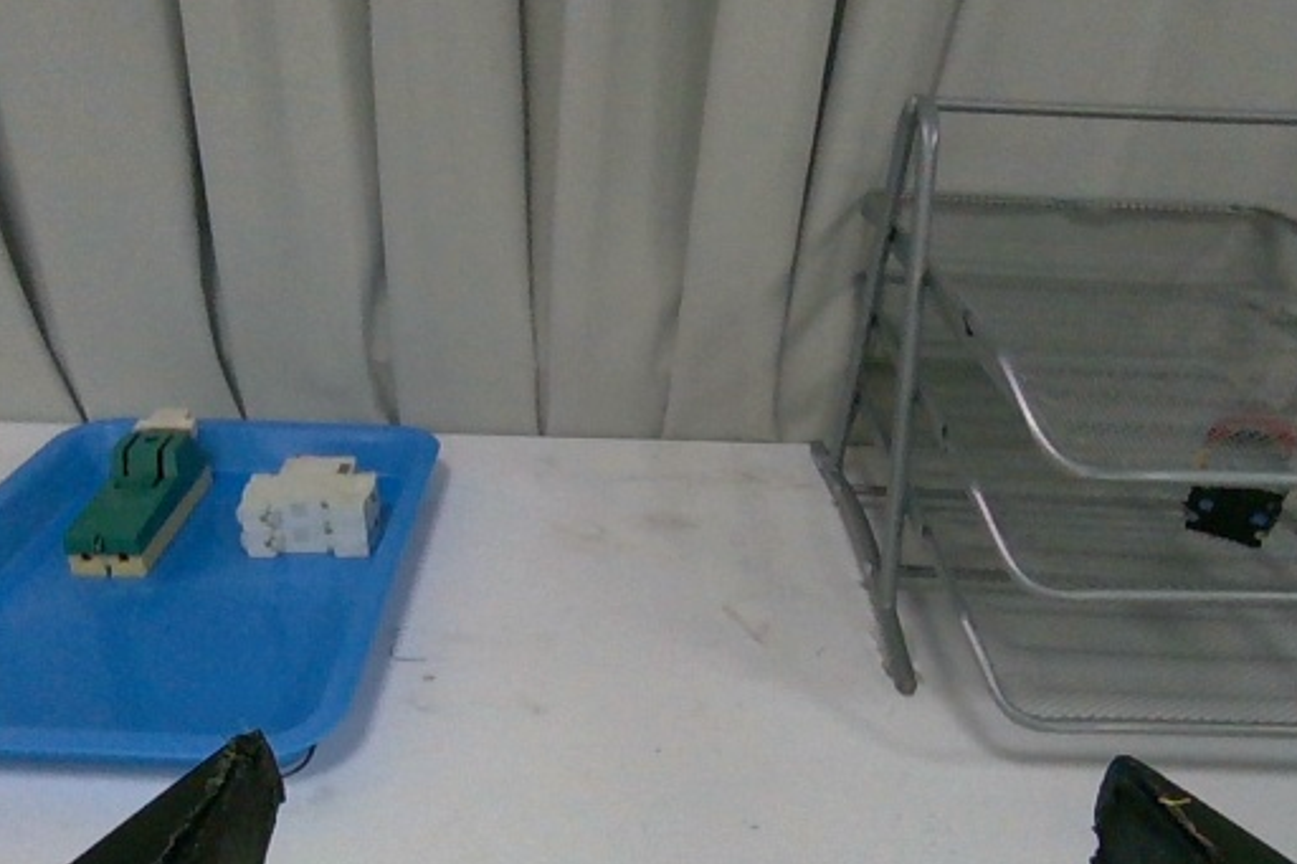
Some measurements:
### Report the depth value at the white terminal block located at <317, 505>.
60.3 cm

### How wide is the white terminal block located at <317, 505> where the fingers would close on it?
8.2 cm

